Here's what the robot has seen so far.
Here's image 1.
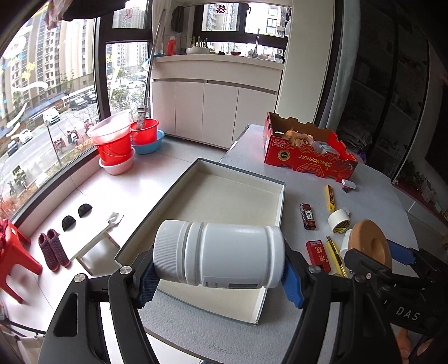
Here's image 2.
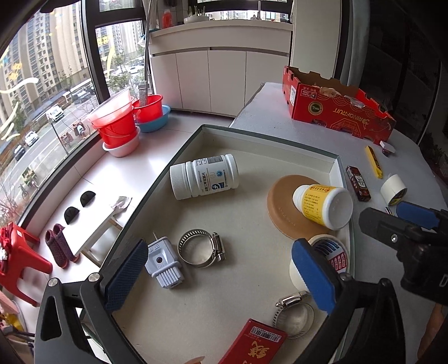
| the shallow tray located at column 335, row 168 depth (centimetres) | 19.8 |
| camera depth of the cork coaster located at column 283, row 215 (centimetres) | 15.7 |
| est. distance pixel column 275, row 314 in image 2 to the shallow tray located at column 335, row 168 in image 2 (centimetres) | 19.5 |
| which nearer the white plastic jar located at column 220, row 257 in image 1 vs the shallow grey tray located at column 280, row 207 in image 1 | white plastic jar |
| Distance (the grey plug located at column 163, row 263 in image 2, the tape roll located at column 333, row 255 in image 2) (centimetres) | 15.6 |
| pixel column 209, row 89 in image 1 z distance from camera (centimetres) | 116.4 |
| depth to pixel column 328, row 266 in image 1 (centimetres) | 23.5 |
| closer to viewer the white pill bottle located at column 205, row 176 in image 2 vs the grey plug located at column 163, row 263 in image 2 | grey plug |
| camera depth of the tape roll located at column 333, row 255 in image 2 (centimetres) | 13.0 |
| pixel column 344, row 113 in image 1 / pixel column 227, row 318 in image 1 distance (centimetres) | 151.5 |
